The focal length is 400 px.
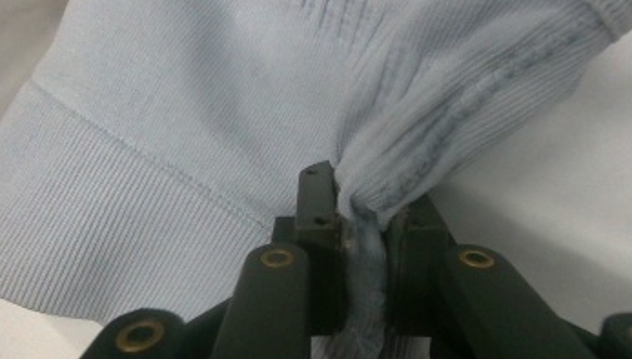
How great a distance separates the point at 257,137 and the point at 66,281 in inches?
3.01

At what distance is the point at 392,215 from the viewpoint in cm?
8.7

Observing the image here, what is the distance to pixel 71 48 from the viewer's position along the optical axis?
0.155 m

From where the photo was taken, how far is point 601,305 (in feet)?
0.365

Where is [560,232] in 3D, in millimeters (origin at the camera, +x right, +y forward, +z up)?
(73, 119, -16)

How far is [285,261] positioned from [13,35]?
19.6 cm

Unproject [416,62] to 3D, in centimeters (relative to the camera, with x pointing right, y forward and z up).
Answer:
(2.4, 9.4, 2.8)

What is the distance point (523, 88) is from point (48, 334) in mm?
189

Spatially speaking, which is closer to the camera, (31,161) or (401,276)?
(401,276)

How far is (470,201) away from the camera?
0.112m

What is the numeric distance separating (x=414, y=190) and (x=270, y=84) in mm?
69

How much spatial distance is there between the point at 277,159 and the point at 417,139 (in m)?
0.054

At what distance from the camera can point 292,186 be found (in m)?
0.124

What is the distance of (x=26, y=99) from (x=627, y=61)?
21.7 centimetres

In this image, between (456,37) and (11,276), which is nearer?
(456,37)

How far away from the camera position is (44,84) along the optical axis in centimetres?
15.6

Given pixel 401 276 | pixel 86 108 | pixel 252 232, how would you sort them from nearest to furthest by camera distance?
pixel 401 276 < pixel 252 232 < pixel 86 108

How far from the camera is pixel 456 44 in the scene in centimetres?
9.0

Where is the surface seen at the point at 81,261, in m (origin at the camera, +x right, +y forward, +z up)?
(-0.075, 0.126, -0.026)

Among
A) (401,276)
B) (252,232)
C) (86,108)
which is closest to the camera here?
(401,276)

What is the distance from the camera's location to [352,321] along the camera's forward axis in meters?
0.084

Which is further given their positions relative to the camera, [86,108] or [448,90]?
[86,108]

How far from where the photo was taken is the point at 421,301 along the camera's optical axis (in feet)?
0.251
